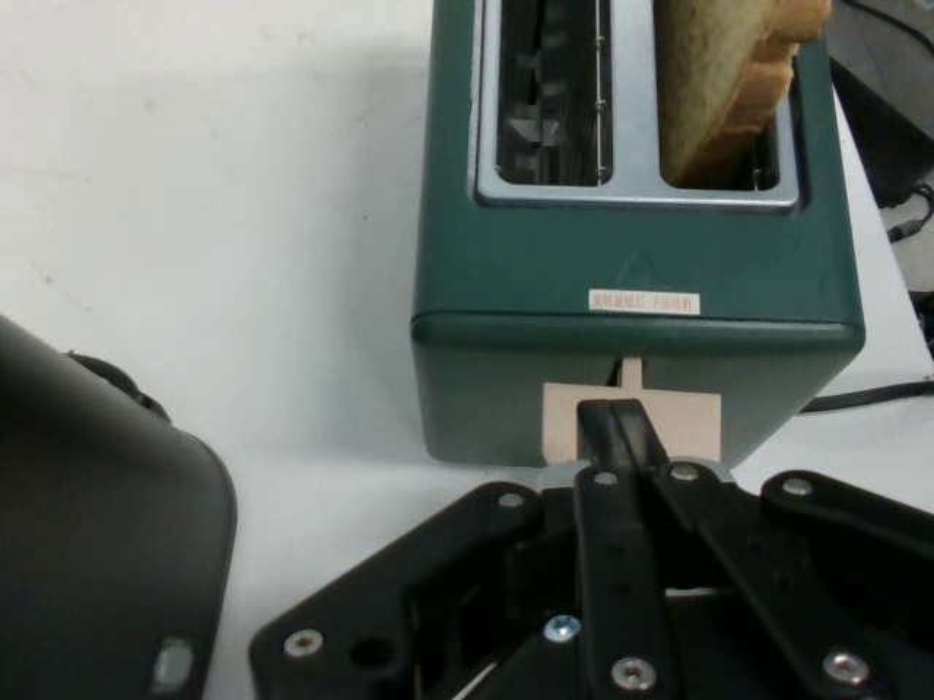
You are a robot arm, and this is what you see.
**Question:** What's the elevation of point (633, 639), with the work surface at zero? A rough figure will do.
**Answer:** It's 27 cm up.

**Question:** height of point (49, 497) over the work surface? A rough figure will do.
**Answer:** Its height is 15 cm.

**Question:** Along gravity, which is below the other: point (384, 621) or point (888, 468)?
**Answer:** Point (888, 468) is lower.

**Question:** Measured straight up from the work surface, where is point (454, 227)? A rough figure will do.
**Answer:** It's 16 cm up.

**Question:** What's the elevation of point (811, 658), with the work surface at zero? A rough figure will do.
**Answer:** It's 27 cm up.

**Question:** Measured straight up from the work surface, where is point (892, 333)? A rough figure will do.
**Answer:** Its height is 0 cm.

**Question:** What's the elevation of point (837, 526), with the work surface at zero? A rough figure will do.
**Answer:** Its height is 24 cm.

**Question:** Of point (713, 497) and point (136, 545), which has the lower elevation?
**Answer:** It's point (136, 545).

